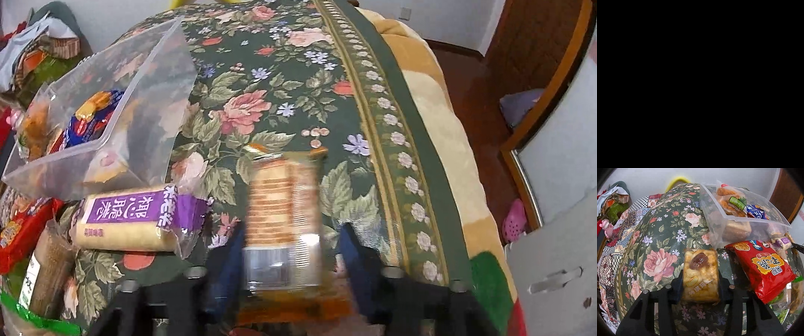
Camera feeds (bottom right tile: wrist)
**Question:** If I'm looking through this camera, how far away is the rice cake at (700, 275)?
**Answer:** In this image, the depth of the rice cake at (700, 275) is roughly 9.6 cm.

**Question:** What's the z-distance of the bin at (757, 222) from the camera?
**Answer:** The bin at (757, 222) appears at a camera distance of 8.4 cm.

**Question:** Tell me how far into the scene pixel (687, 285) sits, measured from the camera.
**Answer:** From the lens, pixel (687, 285) is about 9.0 cm away.

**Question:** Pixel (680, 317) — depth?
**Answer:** From the viewpoint of this photo, pixel (680, 317) is 8.2 cm away.

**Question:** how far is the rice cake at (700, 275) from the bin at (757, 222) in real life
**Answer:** Measured in 3D, the distance from the bin at (757, 222) to the rice cake at (700, 275) is 10.5 cm.

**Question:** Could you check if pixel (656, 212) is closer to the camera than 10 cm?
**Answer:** no

